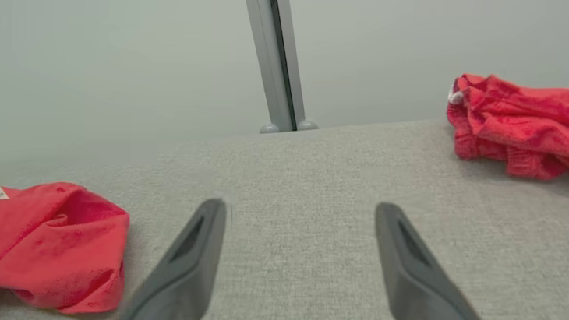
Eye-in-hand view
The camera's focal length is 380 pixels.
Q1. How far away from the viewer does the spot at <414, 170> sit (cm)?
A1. around 28.8 centimeters

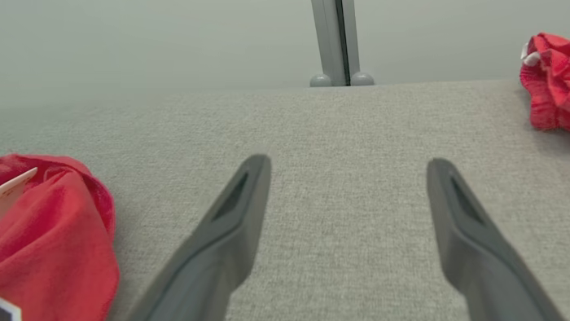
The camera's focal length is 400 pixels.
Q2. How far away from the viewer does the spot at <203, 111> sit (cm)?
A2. around 37.8 centimeters

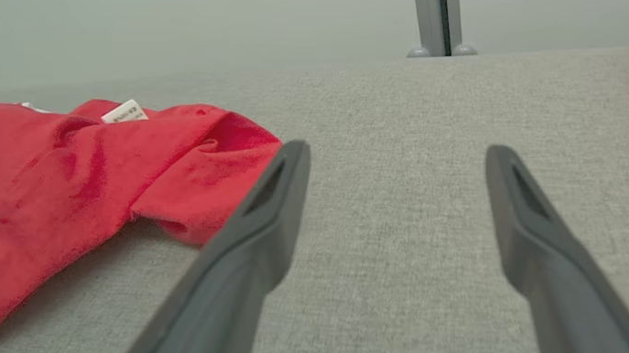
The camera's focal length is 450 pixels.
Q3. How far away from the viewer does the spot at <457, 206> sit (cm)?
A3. around 22.0 centimeters

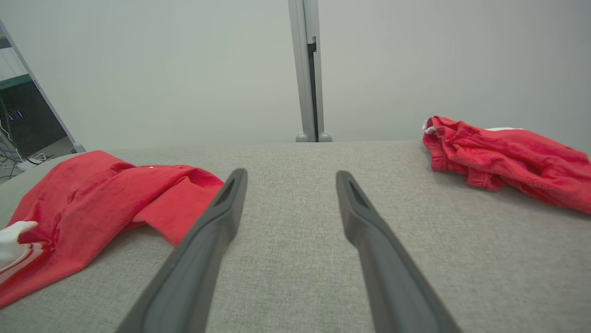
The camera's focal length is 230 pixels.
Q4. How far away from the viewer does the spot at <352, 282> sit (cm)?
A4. around 17.1 centimeters

